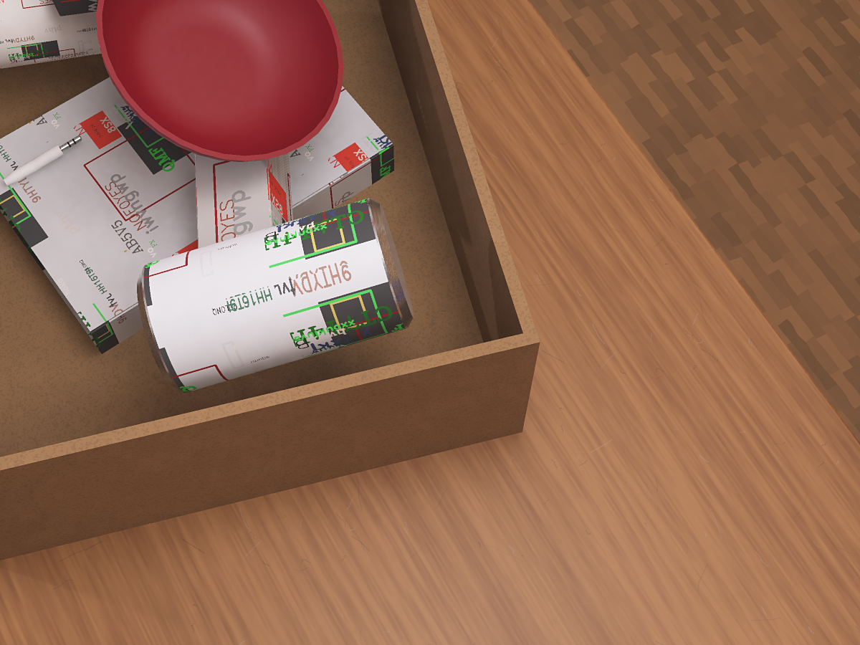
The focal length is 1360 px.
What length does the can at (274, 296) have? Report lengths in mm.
Around 124 millimeters.
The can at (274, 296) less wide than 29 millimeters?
No.
